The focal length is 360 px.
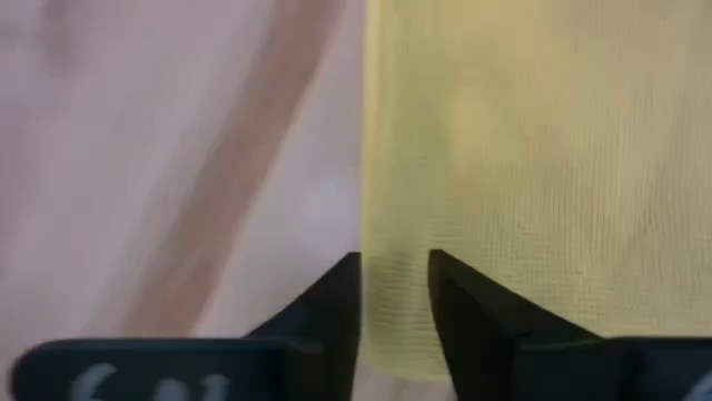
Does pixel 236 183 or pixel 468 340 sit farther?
pixel 236 183

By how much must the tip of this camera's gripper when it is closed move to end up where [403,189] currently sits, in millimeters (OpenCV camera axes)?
(6, -24, 20)

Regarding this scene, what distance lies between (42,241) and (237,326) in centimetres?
9.2

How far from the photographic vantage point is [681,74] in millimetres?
127

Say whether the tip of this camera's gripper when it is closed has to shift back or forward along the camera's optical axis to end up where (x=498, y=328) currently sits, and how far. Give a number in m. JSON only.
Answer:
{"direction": "back", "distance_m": 0.048}

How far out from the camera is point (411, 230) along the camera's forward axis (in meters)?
0.128

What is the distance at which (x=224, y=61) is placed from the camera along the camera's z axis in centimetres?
14.8

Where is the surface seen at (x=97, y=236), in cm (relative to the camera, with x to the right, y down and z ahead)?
(-10.7, 1.3, 14.6)

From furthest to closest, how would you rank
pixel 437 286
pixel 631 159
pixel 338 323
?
pixel 631 159, pixel 437 286, pixel 338 323

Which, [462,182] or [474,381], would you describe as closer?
[474,381]

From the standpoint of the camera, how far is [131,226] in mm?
145

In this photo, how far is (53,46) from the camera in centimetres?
15.8

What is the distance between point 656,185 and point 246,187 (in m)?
0.147

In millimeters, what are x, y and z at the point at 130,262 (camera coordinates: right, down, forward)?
(-91, 23, 143)

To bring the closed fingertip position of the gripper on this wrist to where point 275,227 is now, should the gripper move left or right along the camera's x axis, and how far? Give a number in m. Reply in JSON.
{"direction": "left", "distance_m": 0.042}

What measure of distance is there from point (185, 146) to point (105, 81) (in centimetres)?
4.9

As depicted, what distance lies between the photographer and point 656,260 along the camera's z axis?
0.390 ft

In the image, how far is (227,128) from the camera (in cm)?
14.5

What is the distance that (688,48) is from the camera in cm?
12.8

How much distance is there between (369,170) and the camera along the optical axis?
0.133 metres

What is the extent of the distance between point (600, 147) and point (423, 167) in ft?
0.201

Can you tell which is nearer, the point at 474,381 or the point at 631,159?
the point at 474,381

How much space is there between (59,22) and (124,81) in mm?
44

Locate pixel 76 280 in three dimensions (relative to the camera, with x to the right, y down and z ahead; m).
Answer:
(-0.115, 0.031, 0.144)

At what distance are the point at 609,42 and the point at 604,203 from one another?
0.060 meters

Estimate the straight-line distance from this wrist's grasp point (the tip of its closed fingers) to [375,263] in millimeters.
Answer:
19

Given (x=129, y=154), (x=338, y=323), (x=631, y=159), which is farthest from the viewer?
(x=129, y=154)
